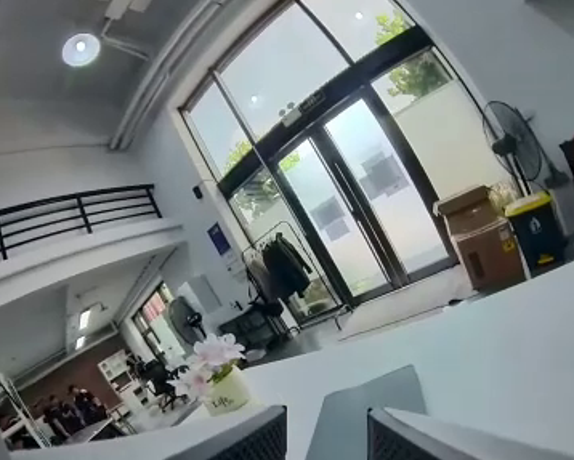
How distant is the spot at [119, 289] from the notebook located at [372, 396]? A rough figure will do. Write numbers in words.
Answer:
Six hundred two centimetres
I'd like to know how much farther the spot at [151, 249] is than the spot at [440, 80] from where the camera is. A rough figure will do. Write numbers in words.
Answer:
One hundred forty-five centimetres
Tell me whether the notebook located at [372, 396] is closer to the camera than the spot at [278, 255]. Reply YES or NO.
Answer:
YES
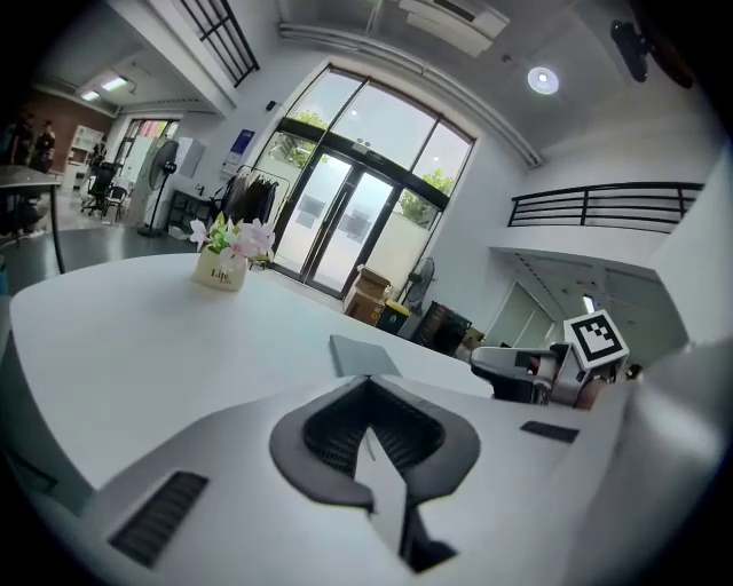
How distant is the spot at [416, 297] from the spot at [482, 153]? A rough figure will do. Write numbers in words.
Answer:
Three hundred thirty centimetres
Tell me whether the spot at [416, 297] is closer to the camera than the spot at [269, 332]. Reply YES or NO.
Answer:
NO
